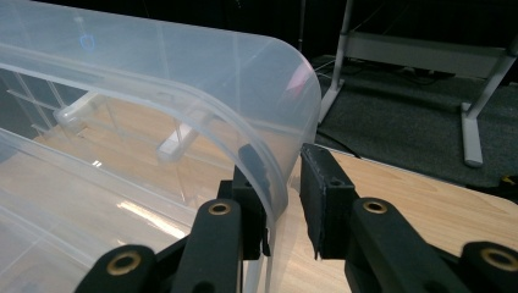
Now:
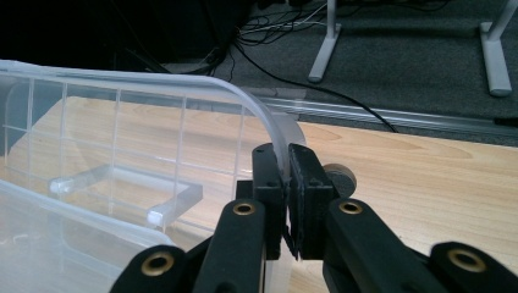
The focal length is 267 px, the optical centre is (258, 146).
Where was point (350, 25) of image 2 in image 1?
[351, 82]
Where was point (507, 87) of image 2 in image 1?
[479, 160]
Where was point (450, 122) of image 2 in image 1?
hidden
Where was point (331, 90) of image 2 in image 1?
[328, 135]
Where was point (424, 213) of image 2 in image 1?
hidden
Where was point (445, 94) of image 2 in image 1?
[427, 157]
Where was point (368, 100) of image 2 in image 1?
[359, 150]
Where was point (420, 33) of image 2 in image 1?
[411, 101]
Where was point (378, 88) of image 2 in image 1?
[369, 141]
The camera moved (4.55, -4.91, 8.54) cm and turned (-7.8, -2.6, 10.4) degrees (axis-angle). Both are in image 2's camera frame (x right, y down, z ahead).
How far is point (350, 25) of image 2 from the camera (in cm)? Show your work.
Match in image 1: (351, 82)
Lens distortion: small
Without the rotation = (351, 82) rotated by (7.8, 2.6, -10.4) degrees = (352, 22)
Disparity in y = 22 - 25 = -3 px, too small to triangulate
Depth ≈ 161.3 cm
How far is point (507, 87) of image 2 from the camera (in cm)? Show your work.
Match in image 1: (479, 160)
Lens distortion: small
Without the rotation = (479, 160) rotated by (7.8, 2.6, -10.4) degrees = (499, 80)
Disparity in x = 499 - 507 = -8 px, too small to triangulate
Depth ≈ 108.9 cm
